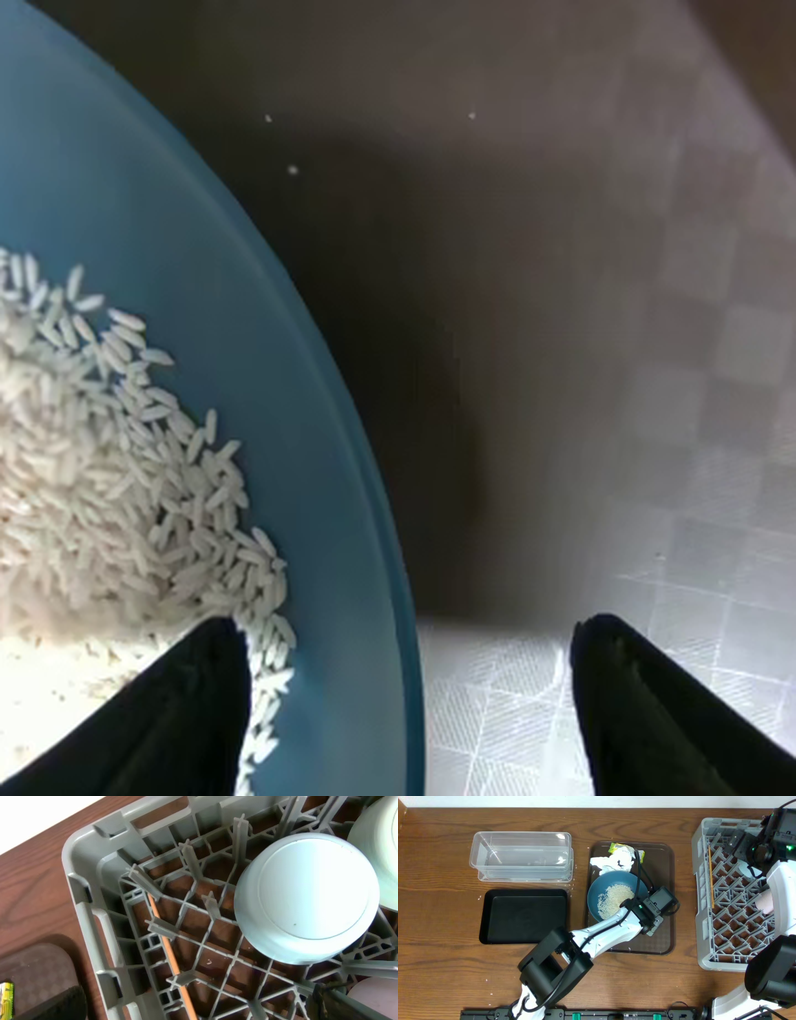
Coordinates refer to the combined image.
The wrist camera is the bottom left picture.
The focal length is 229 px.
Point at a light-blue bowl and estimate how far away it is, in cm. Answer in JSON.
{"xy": [307, 898], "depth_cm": 17.5}
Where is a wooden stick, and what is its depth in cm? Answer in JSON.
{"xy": [175, 965], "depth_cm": 25.6}
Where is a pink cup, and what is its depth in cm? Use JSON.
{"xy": [385, 996], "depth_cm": 18.5}
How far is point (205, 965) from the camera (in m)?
0.273
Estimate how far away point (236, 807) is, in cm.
25.2
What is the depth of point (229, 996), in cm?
25.7
